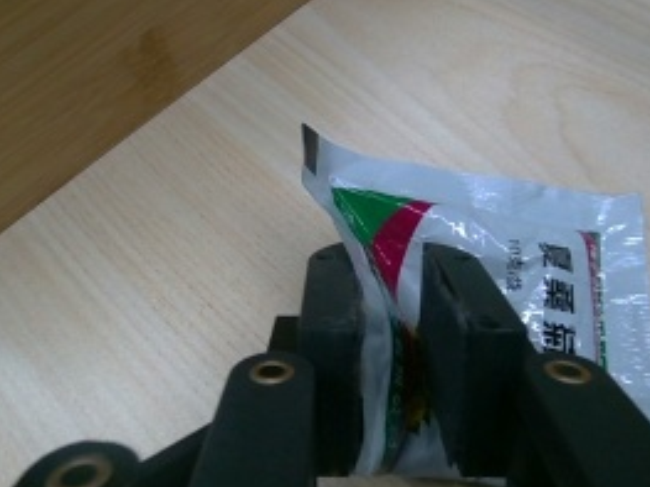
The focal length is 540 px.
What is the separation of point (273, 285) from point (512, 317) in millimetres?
65

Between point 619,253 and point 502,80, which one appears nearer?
point 619,253

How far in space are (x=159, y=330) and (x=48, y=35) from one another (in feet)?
0.219

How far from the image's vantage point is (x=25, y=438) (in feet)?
0.377

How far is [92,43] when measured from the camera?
12.2cm

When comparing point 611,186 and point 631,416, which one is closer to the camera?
point 631,416

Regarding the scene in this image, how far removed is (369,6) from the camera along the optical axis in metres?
0.161

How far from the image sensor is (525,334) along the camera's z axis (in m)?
0.070

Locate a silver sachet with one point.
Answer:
[512, 290]

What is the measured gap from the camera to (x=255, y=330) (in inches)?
4.77

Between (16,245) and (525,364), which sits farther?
(16,245)

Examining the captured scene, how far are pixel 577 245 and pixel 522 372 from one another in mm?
47

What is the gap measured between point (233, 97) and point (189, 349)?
0.232 feet

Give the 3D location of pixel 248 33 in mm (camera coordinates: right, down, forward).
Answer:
(-22, -60, 154)

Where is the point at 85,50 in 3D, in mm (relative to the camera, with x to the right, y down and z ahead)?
(-53, -43, 122)

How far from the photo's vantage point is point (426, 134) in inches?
5.52

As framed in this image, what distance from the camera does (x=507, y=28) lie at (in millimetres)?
153

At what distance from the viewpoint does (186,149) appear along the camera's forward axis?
0.144m
